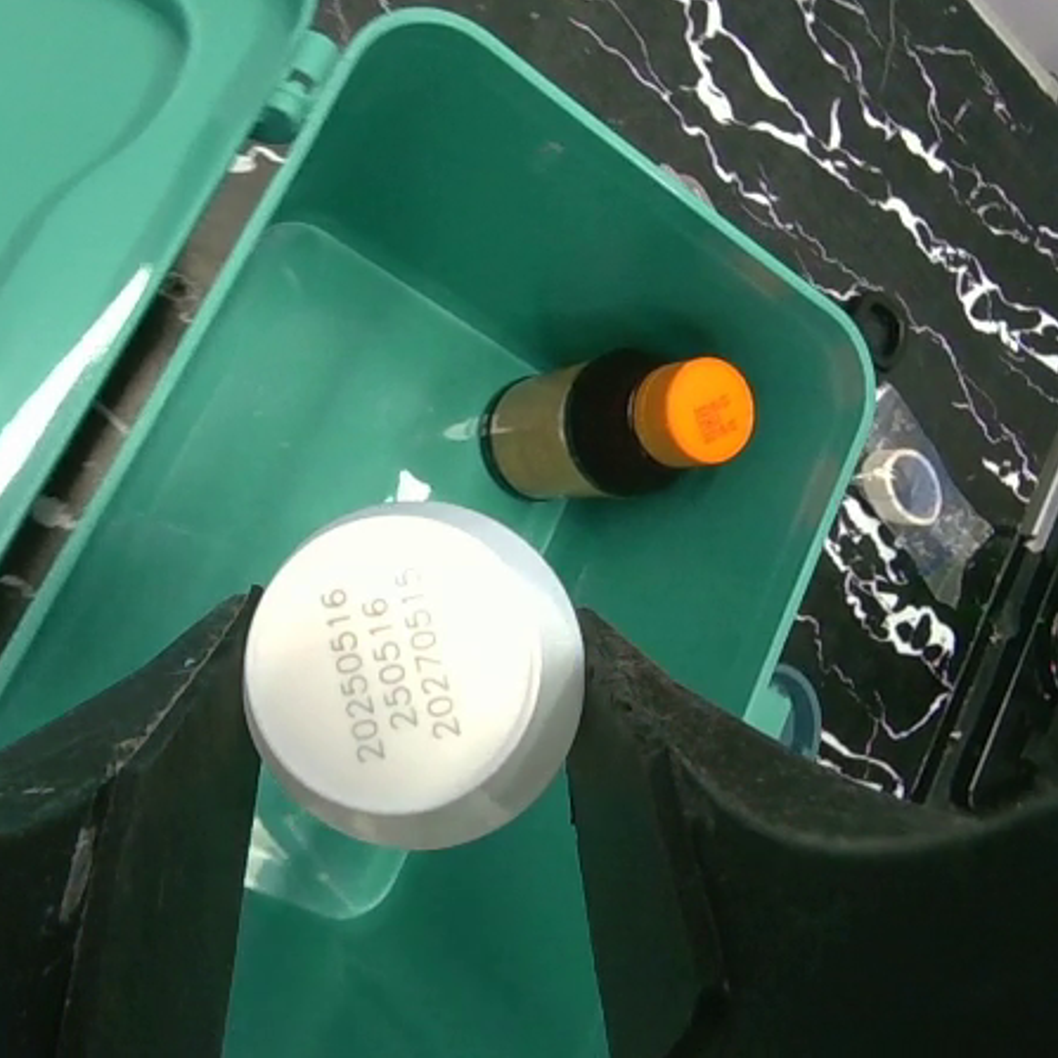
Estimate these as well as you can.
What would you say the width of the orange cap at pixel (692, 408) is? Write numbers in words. Thirty-two millimetres
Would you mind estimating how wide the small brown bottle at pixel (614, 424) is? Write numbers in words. Forty-one millimetres
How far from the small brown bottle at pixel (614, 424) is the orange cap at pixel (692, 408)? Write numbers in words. Twenty-four millimetres
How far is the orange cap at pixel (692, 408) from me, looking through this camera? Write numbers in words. Two hundred forty-five millimetres
